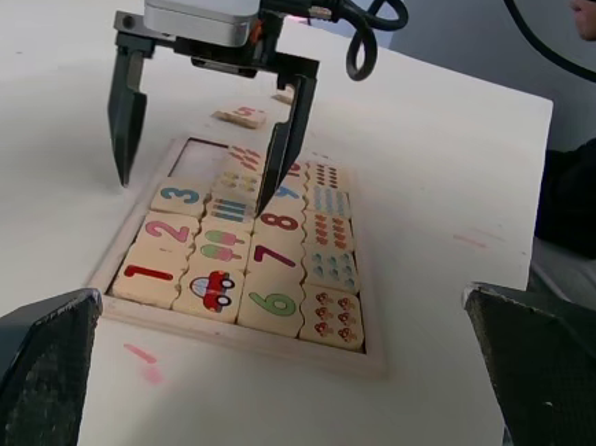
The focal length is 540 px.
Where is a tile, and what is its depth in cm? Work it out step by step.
Position in the image: (333, 313)
Edge pixels: (303, 312), (362, 324)
Size in pixels = √((362 - 303)² + (324 - 312)²) = 60 px
Actual size ≈ 2.8 cm
Depth = focal length × actual size / size in pixels = 540 × 2.8 / 60 = 25.2 cm
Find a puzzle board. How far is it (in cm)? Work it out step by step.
Position in the image: (278, 283)
Edge pixels: (125, 220), (369, 274)
Size in pixels = √((369 - 125)² + (274 - 220)²) = 250 px
Actual size ≈ 12.8 cm
Depth = focal length × actual size / size in pixels = 540 × 12.8 / 250 = 27.6 cm
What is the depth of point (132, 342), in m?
0.209
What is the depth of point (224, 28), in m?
0.202
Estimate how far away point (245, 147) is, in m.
0.384
